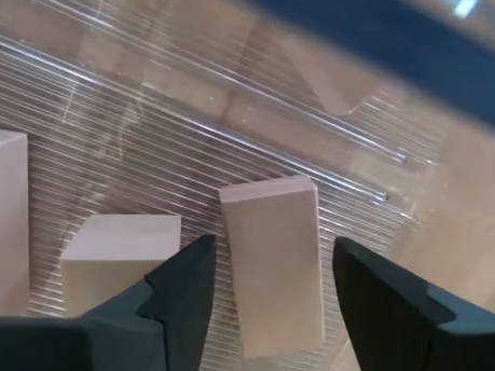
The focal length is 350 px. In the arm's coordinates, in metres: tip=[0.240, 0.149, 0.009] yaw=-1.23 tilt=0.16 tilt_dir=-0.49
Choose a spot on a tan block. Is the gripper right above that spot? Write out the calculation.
Tan block: at (272, 262)
Where the gripper would land: (277, 251)
Offset right in the picture ~ -0.002 m
Offset up in the picture ~ -0.002 m
Picture right, in the arm's axes = (cos(yaw), sin(yaw)) = (cos(-1.23), sin(-1.23)) = (0.334, -0.942)
Picture up, in the arm's axes = (-sin(yaw), cos(yaw)) = (0.942, 0.334)
Move = offset right * picture right + offset up * picture up = -0.002 * (0.334, -0.942) + (-0.002) * (0.942, 0.334) = (-0.003, 0.001) m
Goal = tip + move = (0.240, 0.149) + (-0.003, 0.001) = (0.237, 0.150) m
Distance to move = sqrt((-0.003)**2 + 0.001**2) = 0.003 m
Lined up (within 0.02 m)? 0.003 < 0.02, so yes
